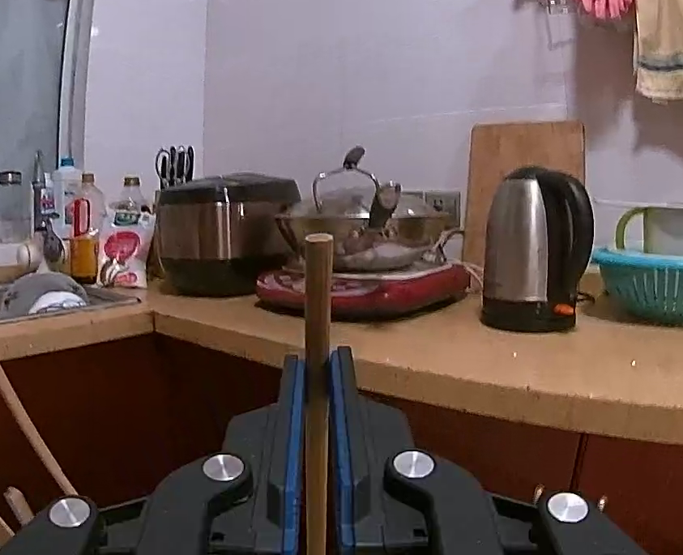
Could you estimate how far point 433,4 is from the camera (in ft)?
3.487

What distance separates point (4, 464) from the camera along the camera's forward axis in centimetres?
61.3

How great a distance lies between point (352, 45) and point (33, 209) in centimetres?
94.8

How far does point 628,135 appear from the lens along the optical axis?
2.794 ft

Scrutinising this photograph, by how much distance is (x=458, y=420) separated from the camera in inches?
20.89

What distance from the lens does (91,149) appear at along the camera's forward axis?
1276mm

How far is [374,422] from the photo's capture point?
0.096 metres

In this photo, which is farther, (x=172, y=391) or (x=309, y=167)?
(x=309, y=167)

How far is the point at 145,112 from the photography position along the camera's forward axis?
1.412 metres

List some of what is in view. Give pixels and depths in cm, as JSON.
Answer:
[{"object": "steel sink", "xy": [69, 295], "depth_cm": 86.5}]

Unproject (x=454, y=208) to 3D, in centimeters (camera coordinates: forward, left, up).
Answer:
(107.7, -25.2, 15.0)

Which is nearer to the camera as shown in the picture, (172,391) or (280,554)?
(280,554)

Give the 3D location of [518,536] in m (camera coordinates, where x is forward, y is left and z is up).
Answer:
(0.067, -0.028, -0.041)

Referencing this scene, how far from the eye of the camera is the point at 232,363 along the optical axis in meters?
0.746

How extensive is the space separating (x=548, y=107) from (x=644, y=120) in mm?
213

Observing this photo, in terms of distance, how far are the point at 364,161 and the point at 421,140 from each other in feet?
0.547

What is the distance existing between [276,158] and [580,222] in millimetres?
995

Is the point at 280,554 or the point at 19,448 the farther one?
the point at 19,448
